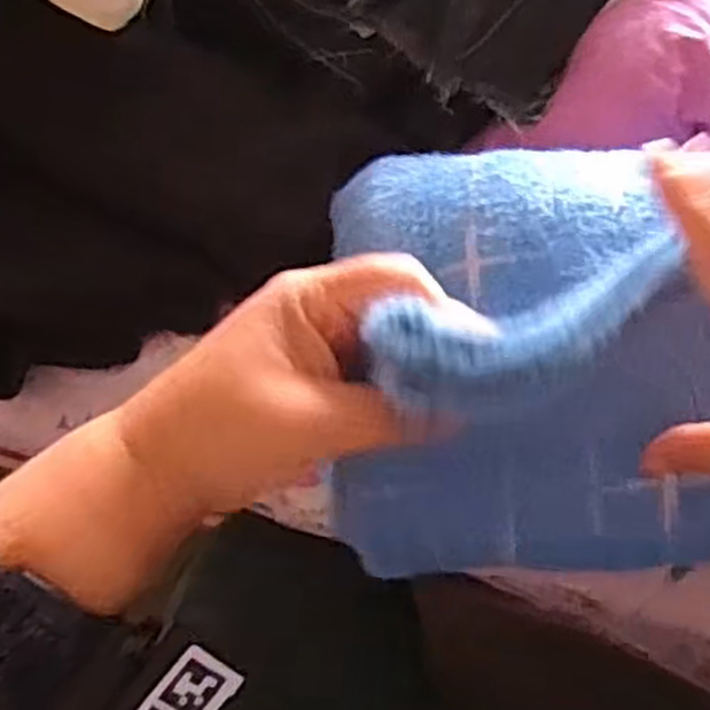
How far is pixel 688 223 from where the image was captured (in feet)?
0.899

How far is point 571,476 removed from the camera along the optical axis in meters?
0.354

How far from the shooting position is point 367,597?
0.569 meters

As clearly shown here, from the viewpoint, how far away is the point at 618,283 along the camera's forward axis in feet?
1.009

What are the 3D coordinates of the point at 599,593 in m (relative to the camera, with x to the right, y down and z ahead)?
(0.123, 0.118, 0.438)

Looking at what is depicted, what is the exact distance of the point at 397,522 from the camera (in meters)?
0.361

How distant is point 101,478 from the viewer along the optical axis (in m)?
0.295

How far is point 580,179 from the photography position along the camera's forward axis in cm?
40.1

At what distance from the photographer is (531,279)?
390mm

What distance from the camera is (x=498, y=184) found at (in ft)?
1.343

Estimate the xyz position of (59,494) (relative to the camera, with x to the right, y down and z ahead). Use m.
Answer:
(-0.083, 0.040, 0.294)
